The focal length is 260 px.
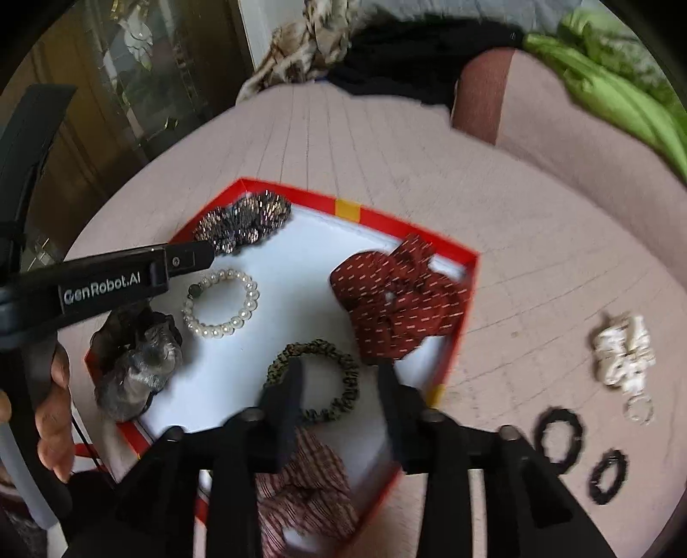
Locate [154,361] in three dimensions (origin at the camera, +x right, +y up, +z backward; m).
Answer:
(-0.119, -0.042, -0.136)

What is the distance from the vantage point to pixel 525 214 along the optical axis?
0.249 meters

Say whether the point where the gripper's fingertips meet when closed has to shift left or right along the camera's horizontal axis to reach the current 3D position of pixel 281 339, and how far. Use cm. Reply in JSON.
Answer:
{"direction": "left", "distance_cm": 4.3}

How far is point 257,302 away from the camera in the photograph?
0.201m

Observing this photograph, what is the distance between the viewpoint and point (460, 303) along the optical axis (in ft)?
0.532

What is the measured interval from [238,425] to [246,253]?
0.187m

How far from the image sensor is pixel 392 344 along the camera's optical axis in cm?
15.5

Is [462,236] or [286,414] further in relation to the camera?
[462,236]

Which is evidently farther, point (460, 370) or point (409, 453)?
point (460, 370)

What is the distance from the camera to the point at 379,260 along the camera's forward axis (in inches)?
7.04

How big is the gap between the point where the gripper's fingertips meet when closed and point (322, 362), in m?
0.045

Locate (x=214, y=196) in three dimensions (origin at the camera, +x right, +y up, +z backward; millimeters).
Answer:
(-163, 130, -300)

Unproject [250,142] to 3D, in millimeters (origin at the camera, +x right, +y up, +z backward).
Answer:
(-152, 264, -379)

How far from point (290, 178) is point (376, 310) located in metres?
0.227

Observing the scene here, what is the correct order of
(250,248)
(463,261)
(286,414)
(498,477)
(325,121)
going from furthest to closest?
(325,121) → (250,248) → (463,261) → (286,414) → (498,477)

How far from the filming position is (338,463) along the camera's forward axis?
127 millimetres

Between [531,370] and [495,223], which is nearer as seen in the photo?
[531,370]

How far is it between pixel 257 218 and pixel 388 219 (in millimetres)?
112

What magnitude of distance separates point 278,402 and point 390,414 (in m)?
0.040

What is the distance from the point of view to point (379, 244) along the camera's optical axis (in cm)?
22.4

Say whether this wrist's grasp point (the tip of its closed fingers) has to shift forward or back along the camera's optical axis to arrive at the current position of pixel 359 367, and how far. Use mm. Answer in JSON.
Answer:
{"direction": "forward", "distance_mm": 38}

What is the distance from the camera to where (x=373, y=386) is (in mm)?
160

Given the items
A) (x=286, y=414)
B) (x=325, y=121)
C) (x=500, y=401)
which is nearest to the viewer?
(x=286, y=414)

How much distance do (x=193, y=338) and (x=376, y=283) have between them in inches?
5.87

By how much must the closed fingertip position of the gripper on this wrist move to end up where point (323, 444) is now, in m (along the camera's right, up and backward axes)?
(-0.010, -0.050, -0.009)

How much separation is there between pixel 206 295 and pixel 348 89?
21.04 inches

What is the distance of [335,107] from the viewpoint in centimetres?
41.6
